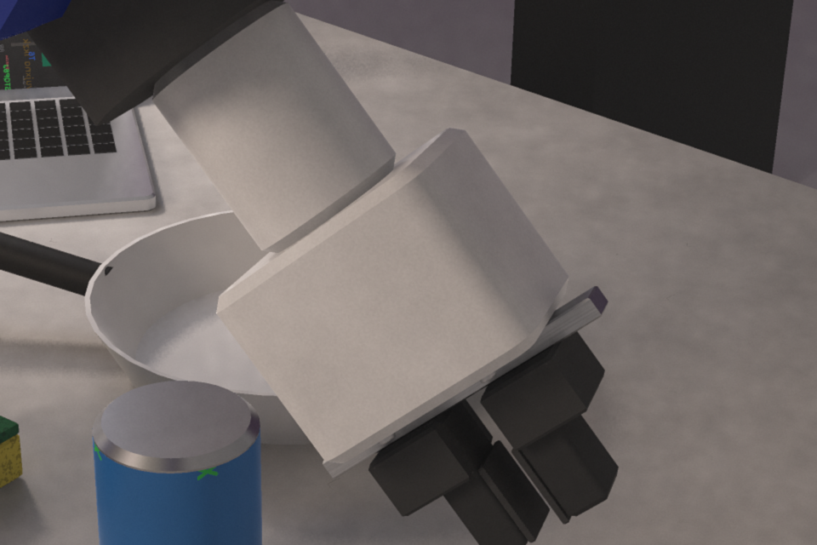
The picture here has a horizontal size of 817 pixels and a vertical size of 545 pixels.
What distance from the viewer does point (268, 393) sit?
94.5 centimetres

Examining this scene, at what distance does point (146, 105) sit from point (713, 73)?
1.313m

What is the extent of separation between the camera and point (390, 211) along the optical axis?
1.463 feet

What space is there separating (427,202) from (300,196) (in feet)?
0.114

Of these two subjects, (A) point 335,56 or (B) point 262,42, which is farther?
(A) point 335,56

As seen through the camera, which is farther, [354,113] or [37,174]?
[37,174]

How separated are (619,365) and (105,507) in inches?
15.14

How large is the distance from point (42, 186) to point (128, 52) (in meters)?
0.835

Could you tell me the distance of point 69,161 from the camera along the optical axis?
1.296 metres

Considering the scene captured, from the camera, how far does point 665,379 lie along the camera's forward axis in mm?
1058

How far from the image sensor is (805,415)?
3.362 feet

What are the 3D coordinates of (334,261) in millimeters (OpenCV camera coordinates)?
(-19, -3, 454)

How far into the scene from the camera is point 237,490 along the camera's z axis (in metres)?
0.786

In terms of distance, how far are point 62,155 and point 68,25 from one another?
0.874 metres

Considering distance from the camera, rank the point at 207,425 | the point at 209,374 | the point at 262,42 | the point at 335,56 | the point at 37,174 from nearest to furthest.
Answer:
the point at 262,42 → the point at 207,425 → the point at 209,374 → the point at 37,174 → the point at 335,56

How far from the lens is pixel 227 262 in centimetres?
114.2

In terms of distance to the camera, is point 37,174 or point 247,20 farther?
point 37,174

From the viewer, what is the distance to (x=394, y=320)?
0.455 m

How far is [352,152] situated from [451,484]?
0.093 metres

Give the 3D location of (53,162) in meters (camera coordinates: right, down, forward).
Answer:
(-0.256, -0.079, 1.293)

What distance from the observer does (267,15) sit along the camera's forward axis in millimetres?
459

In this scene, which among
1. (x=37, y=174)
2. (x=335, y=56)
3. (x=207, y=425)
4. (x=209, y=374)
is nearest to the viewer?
(x=207, y=425)

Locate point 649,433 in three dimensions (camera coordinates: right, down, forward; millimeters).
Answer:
(135, 90, 1004)
